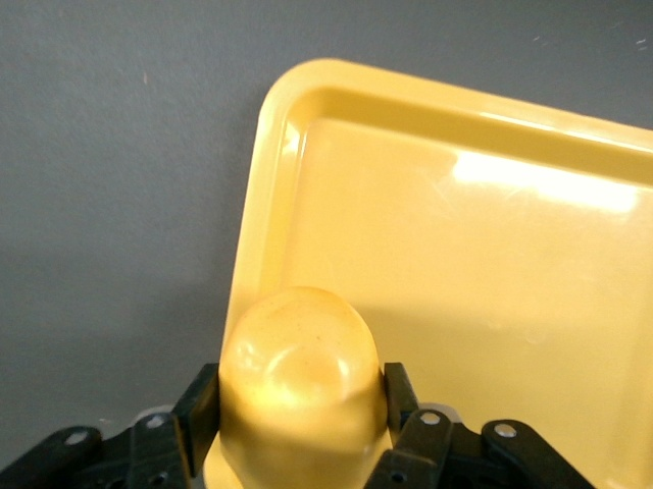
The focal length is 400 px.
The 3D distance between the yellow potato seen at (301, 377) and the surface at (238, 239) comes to 123 mm.
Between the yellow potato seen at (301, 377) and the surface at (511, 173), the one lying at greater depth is the surface at (511, 173).
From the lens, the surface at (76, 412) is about 240 mm away.
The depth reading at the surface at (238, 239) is 240 mm.
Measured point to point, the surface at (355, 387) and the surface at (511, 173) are 181 mm apart.
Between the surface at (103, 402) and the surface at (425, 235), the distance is 224 mm.
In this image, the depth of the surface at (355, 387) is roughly 139 mm.
